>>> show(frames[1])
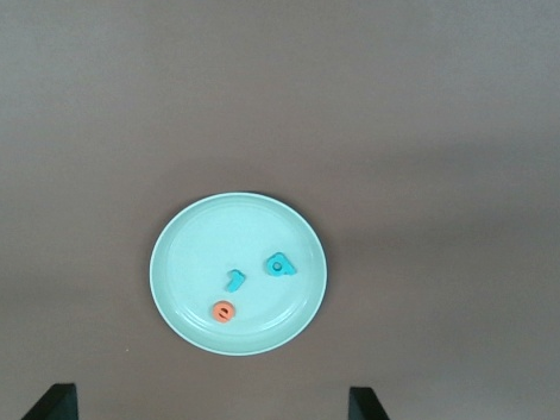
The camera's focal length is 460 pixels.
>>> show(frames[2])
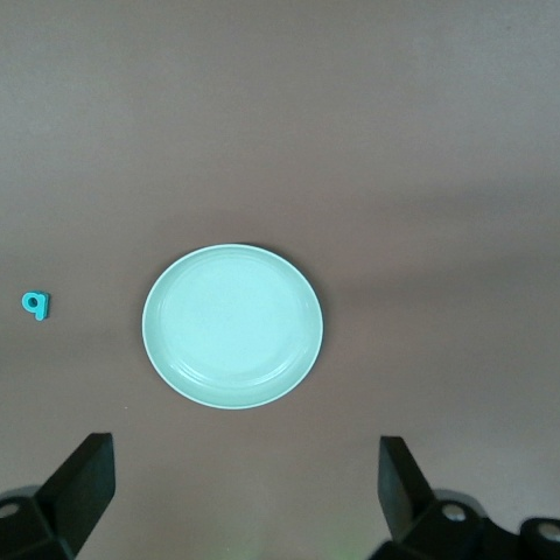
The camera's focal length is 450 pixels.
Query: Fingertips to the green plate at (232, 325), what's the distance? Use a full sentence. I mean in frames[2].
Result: The green plate at (232, 325) lies roughly 35.9 cm from the fingertips.
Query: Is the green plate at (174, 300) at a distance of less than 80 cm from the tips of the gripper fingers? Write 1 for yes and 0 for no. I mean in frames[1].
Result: 1
